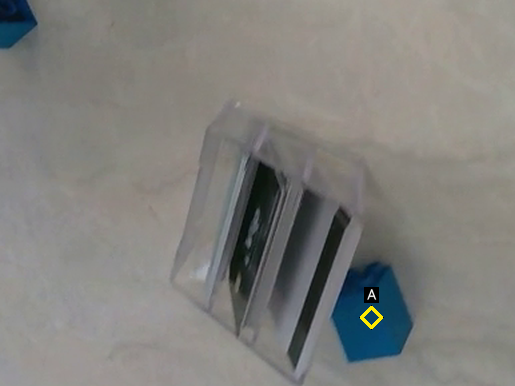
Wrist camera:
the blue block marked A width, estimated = 4.2 centimeters.
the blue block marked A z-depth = 27.8 centimeters.
